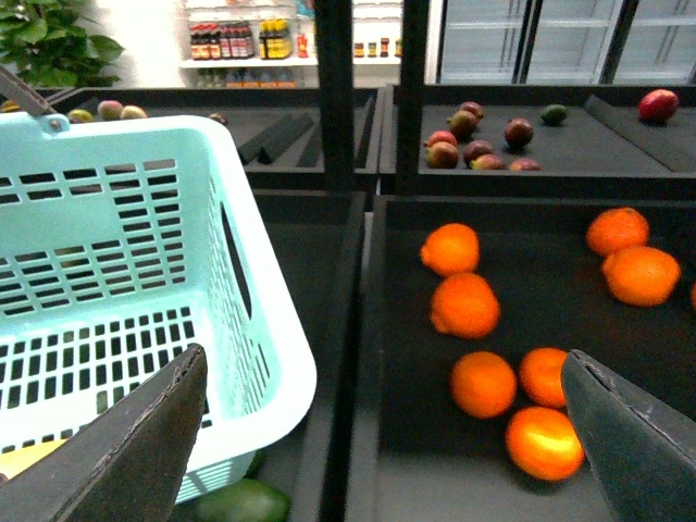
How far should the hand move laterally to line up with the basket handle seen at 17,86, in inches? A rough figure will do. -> 9 inches to the left.
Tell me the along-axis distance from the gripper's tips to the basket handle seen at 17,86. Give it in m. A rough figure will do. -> Looks like 0.24 meters.
